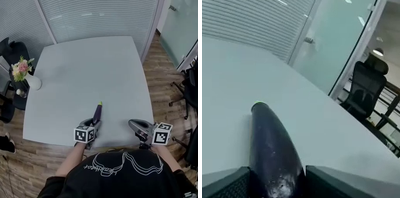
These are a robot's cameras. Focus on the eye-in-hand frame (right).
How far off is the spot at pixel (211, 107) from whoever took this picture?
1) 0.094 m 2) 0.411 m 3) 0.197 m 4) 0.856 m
3)
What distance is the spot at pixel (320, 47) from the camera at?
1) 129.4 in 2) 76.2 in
2)
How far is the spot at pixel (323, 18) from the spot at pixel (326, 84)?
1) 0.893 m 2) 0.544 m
1)
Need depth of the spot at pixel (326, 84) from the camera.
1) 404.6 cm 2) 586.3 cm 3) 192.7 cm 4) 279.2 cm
3)
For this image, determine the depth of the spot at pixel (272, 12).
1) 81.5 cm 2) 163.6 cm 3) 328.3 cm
1)
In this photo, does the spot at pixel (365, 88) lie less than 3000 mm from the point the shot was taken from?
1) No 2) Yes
2)
